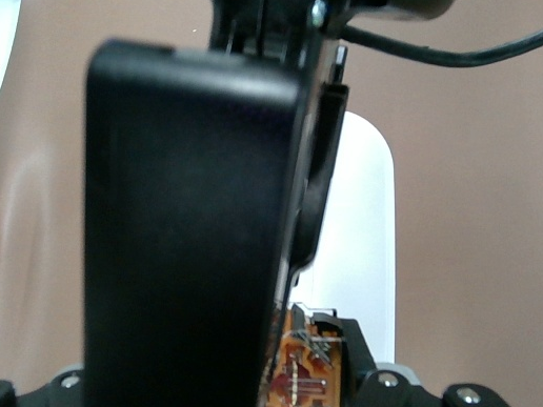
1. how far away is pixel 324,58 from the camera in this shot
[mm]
~104 mm
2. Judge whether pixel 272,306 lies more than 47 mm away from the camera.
yes
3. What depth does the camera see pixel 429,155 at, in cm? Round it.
~53 cm
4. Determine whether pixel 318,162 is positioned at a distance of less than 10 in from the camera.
yes
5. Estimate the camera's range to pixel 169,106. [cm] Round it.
~8 cm
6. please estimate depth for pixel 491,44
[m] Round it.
~0.55 m
